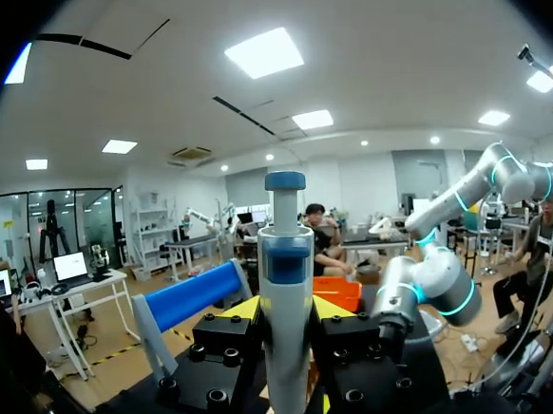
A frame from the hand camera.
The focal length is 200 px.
the surface at (328, 133) camera depth:
384 centimetres
camera-to-surface at (135, 290) distance:
275 centimetres
line length the surface at (328, 133) to the surface at (135, 290):
477 centimetres
the surface at (361, 151) ↔ the surface at (299, 150) distance:
171 centimetres
the surface at (361, 151) range from camera:
490 centimetres
camera-to-surface at (299, 150) distance:
468 centimetres
depth to the surface at (340, 209):
529 centimetres
